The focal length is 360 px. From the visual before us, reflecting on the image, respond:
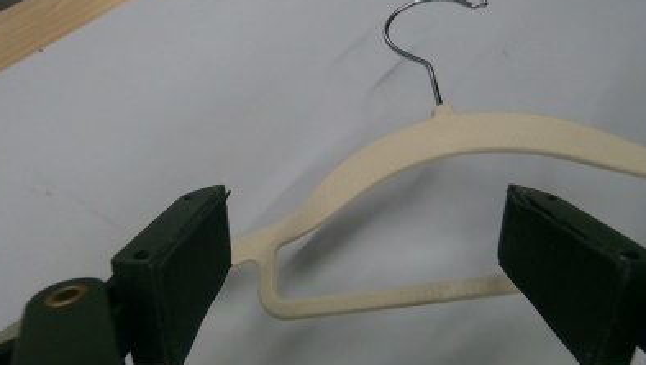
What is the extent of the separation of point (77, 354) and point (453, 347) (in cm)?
13.0

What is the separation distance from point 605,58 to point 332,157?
0.614ft

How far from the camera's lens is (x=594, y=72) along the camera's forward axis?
21.2 centimetres

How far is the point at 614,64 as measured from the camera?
21.5 centimetres

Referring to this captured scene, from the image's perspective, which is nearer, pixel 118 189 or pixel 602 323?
pixel 602 323

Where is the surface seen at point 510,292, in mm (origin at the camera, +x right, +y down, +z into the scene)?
(76, 44, 141)

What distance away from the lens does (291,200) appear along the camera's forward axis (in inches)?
6.69

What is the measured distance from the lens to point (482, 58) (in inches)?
8.61

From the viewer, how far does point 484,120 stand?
0.344ft

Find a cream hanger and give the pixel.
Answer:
(474, 136)

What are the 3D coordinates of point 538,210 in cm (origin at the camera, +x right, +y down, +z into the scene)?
(5.1, 0.7, 8.3)

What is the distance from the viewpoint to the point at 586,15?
238mm

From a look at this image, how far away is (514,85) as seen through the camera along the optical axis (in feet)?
0.68

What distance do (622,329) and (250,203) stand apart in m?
0.14

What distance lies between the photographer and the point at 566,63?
21.7 centimetres

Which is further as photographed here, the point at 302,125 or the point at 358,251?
the point at 302,125

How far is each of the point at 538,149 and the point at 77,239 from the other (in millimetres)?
187

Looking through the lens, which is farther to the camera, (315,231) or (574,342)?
(315,231)
